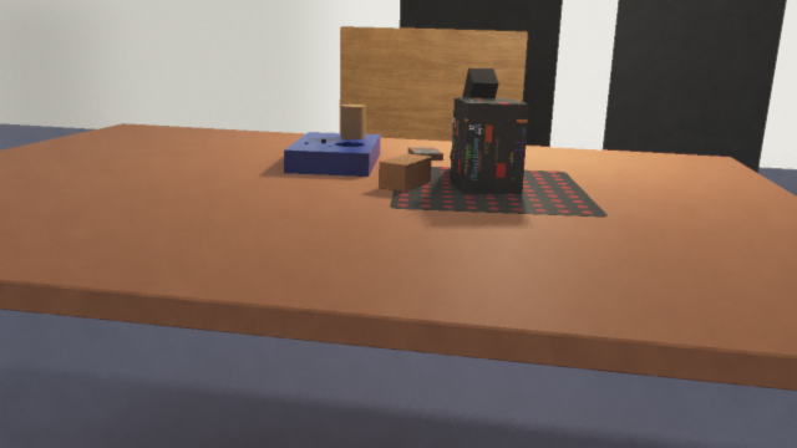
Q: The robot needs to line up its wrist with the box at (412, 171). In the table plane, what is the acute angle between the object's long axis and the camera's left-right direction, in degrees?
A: 62
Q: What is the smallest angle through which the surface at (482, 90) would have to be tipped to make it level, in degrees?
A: 60
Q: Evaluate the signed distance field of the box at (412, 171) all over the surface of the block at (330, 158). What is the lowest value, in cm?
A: 5.7
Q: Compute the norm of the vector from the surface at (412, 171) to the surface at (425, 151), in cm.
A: 27.4
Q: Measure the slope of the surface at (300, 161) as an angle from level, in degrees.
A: 90
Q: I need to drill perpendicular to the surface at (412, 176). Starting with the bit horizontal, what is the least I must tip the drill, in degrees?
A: 0
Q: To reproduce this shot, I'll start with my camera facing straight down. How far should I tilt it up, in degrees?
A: 75
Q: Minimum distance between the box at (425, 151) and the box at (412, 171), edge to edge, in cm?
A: 16.7
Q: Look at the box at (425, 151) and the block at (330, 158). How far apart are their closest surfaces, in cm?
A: 5.4
